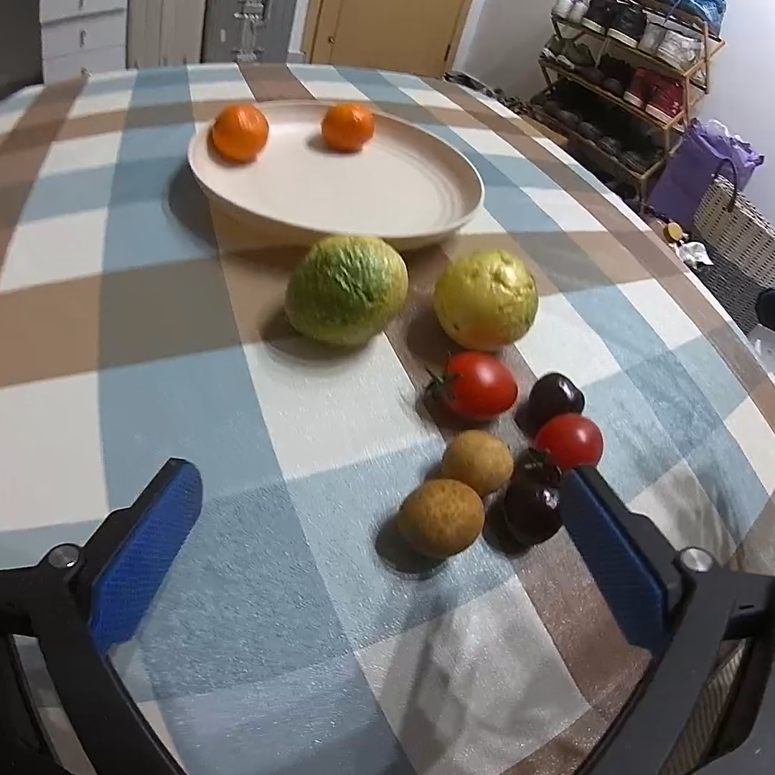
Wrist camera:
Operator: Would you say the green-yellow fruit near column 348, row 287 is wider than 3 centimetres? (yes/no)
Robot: Yes
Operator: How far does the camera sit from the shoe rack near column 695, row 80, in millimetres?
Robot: The camera is 1229 millimetres from the shoe rack near column 695, row 80.
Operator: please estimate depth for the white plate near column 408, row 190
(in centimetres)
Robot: Estimated at 34 centimetres.
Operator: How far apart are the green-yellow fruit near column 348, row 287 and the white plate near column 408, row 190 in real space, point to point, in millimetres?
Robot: 185 millimetres
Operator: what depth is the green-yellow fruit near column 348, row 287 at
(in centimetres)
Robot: Depth: 19 centimetres.
